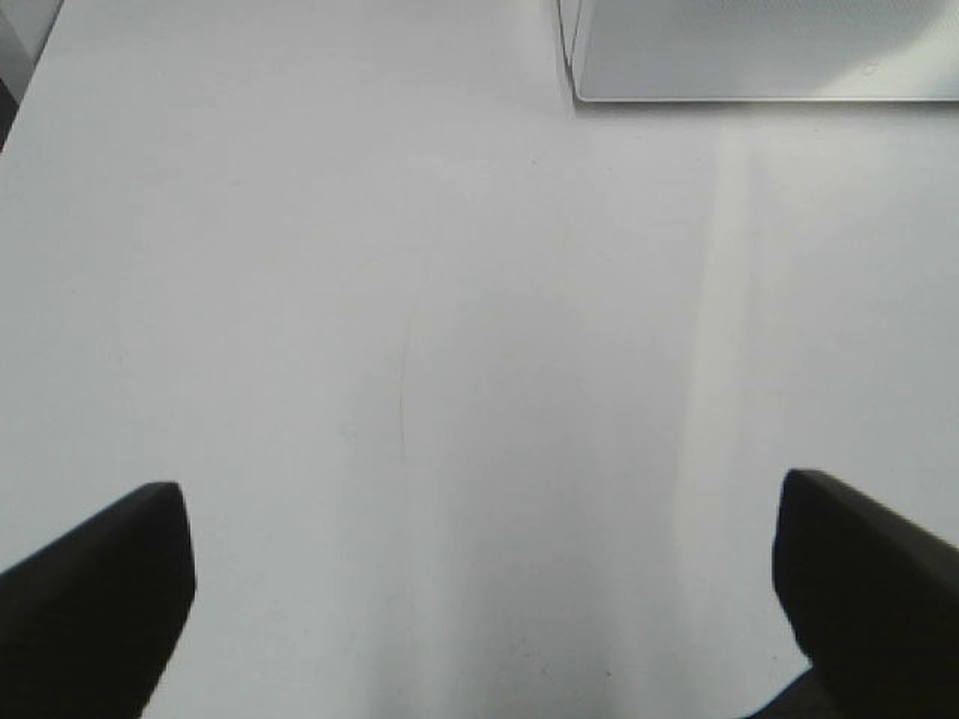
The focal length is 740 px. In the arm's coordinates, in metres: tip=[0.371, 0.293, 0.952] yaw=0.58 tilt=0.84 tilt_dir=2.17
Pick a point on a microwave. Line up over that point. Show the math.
Microwave: at (751, 60)
Where the gripper would land: (473, 637)
Offset right in the image: about 0.163 m
Offset up in the image: about 0.316 m
Image right, in the arm's axes = (cos(yaw), sin(yaw)) = (cos(0.58), sin(0.58)) = (0.836, 0.548)
Image up, in the arm's axes = (-sin(yaw), cos(yaw)) = (-0.548, 0.836)
Move = offset right * image right + offset up * image up = 0.163 * (0.836, 0.548) + 0.316 * (-0.548, 0.836) = (-0.037, 0.353) m
Target = tip + move = (0.371, 0.293) + (-0.037, 0.353) = (0.334, 0.646) m
Length of the move = sqrt((-0.037)^2 + 0.353^2) = 0.355 m
Lined up to begin with (within 0.02 m)? 0.355 >= 0.02, so no
